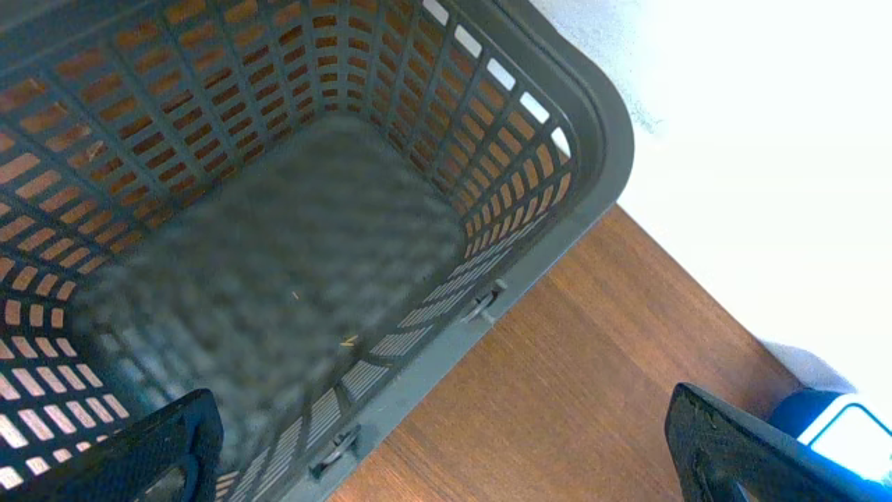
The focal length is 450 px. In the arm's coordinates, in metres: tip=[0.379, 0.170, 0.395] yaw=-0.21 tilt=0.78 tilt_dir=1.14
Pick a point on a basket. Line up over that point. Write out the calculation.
Basket: at (293, 166)
Going straight down, the gripper lands at: (387, 399)
Offset right in the picture ≈ -0.092 m
Offset up in the picture ≈ 0.235 m
Picture right, in the arm's axes = (cos(yaw), sin(yaw)) = (cos(-0.21), sin(-0.21)) = (0.978, -0.208)
Picture up, in the arm's axes = (-sin(yaw), cos(yaw)) = (0.208, 0.978)
Move = offset right × picture right + offset up × picture up = -0.092 × (0.978, -0.208) + 0.235 × (0.208, 0.978) = (-0.041, 0.249) m
Target = tip + move = (0.379, 0.170) + (-0.041, 0.249) = (0.338, 0.419) m
Distance to move = √((-0.041)² + 0.249²) = 0.252 m
Lined up already (within 0.02 m)? 0.252 ≥ 0.02, so no
